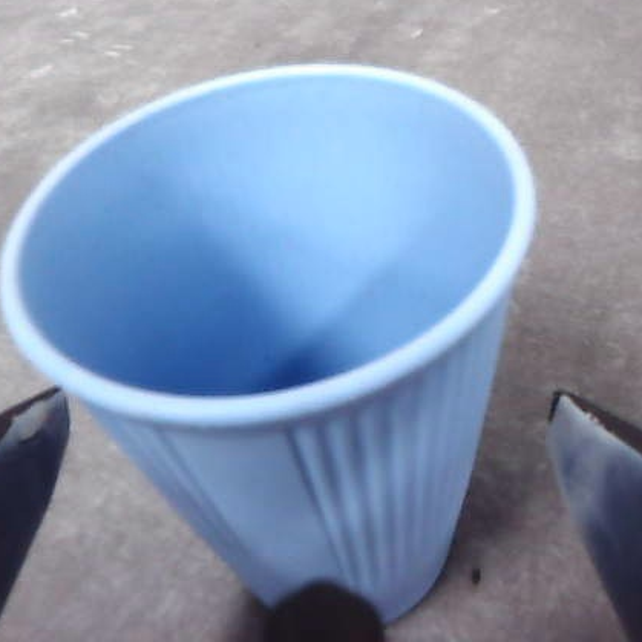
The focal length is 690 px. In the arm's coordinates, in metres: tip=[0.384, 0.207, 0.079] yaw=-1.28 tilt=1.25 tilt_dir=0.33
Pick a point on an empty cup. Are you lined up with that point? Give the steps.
Empty cup: pixel (284, 322)
Where the gripper would land if it went straight down: (335, 562)
Gap right in the picture ≈ -0.007 m
Gap up in the picture ≈ 0.035 m
Picture right, in the arm's axes = (cos(yaw), sin(yaw)) = (cos(-1.28), sin(-1.28)) = (0.287, -0.958)
Picture up, in the arm's axes = (-sin(yaw), cos(yaw)) = (0.958, 0.287)
Move = gap right · picture right + gap up · picture up = -0.007 · (0.287, -0.958) + 0.035 · (0.958, 0.287) = (0.032, 0.017) m
New position = tip + move = (0.384, 0.207) + (0.032, 0.017) = (0.416, 0.224) m
Distance to move = √(0.032² + 0.017²) = 0.036 m
Lined up (within 0.02 m)? 0.036 ≥ 0.02, so no
